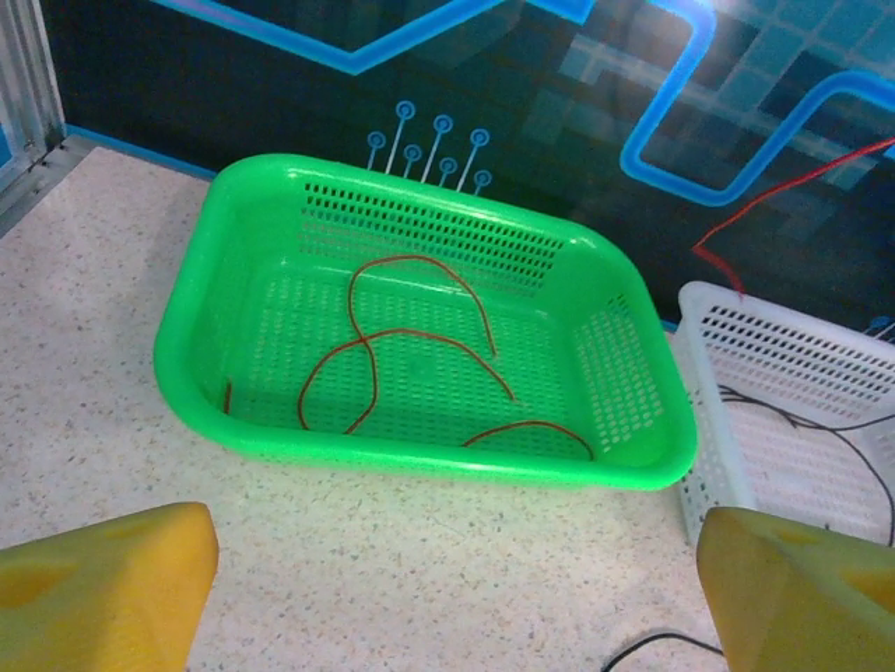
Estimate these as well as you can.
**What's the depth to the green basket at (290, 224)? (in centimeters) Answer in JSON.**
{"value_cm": 47.1}

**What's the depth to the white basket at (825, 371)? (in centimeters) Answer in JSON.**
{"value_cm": 57.6}

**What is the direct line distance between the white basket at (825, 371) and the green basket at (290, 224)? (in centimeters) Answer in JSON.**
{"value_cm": 56.7}

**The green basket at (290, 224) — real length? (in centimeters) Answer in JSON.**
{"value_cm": 37.2}

